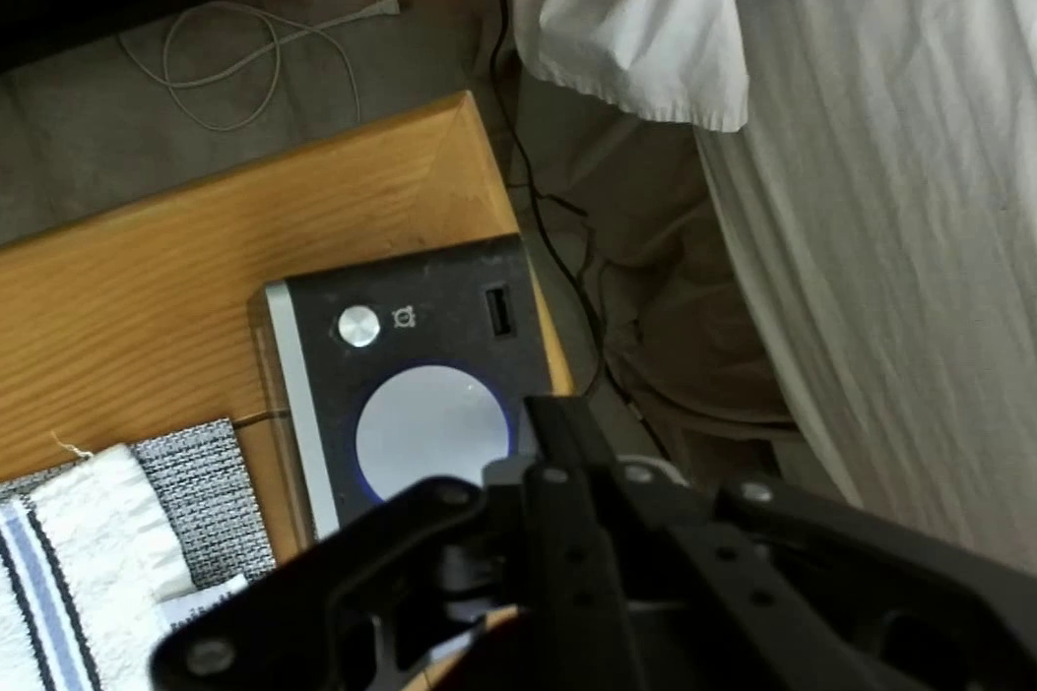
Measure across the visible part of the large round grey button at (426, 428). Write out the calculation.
Actual size ≈ 3.9 cm
Opposite edges: (354, 441), (503, 415)
Size in pixels = √((503 − 354)² + (441 − 415)²) = 151 px
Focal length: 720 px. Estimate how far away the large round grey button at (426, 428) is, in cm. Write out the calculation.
Distance from the camera = focal length × actual size ÷ size in pixels = 720 × 3.9 ÷ 151 = 18.6 cm
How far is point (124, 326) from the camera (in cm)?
24.5
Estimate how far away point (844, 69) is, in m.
0.402
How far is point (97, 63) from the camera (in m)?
0.854
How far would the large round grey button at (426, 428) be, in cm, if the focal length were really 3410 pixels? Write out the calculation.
Distance from the camera = focal length × actual size ÷ size in pixels = 3410 × 3.9 ÷ 151 = 88.1 cm
